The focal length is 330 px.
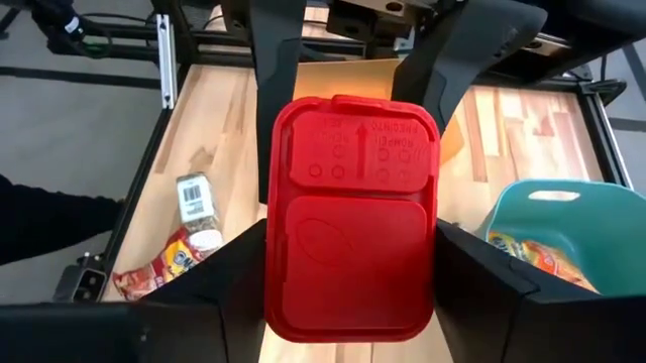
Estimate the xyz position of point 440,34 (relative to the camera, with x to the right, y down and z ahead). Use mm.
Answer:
(41, -49, 111)

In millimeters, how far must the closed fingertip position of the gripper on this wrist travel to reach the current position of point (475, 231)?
413

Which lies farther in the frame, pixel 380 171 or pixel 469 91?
pixel 469 91

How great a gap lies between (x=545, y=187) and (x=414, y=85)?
0.363 meters

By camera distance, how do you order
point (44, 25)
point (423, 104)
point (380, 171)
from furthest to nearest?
point (44, 25)
point (423, 104)
point (380, 171)

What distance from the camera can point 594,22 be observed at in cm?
10.9

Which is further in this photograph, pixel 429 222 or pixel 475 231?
pixel 475 231

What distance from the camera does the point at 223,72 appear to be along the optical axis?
24.58 inches

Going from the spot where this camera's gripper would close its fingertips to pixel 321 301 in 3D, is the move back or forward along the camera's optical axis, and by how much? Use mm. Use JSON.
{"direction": "back", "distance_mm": 25}

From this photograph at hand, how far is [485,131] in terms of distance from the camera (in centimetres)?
56.1

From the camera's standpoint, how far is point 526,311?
0.064 m

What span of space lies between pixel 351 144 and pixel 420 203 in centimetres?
2.5

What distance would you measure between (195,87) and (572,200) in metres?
0.618

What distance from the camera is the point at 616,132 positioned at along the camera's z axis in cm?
160.4

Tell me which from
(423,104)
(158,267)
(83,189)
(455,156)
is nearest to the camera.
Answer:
(423,104)

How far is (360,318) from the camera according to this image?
0.085m

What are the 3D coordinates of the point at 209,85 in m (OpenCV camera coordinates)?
(-0.209, -0.176, 0.610)

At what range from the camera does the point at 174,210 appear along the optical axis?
1.621ft

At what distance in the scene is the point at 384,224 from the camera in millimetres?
87

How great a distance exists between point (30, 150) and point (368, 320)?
6.497 ft

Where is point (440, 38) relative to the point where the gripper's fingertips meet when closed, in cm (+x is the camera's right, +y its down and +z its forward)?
(3.0, -6.6, 0.1)

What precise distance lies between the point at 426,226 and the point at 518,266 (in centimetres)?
2.3

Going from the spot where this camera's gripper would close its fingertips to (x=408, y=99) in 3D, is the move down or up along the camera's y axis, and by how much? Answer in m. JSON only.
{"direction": "up", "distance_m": 0.049}

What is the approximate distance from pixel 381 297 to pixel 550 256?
1.363ft

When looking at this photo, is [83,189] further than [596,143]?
Yes

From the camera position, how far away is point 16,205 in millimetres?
828

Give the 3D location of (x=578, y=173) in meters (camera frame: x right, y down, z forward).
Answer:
(0.413, -0.009, 0.522)
